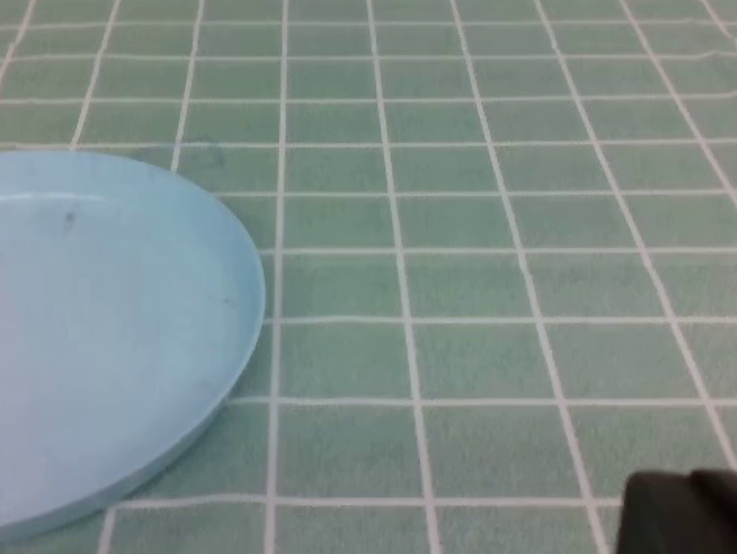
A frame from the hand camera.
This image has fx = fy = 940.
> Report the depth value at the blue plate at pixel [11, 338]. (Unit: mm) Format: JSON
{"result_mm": 340}
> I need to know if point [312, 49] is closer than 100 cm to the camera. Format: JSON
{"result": true}
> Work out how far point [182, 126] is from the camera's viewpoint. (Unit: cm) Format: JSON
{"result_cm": 45.5}
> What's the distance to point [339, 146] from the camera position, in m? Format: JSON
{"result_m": 0.448}
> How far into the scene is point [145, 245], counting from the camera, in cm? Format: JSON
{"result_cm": 38.1}
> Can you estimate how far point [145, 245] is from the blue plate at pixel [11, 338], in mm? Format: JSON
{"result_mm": 67}
